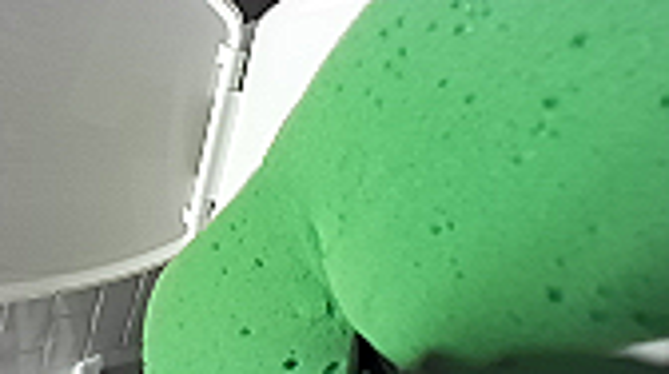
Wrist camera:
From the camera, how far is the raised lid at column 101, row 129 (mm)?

330 mm

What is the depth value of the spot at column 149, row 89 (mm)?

339 mm

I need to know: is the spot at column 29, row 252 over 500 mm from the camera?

no

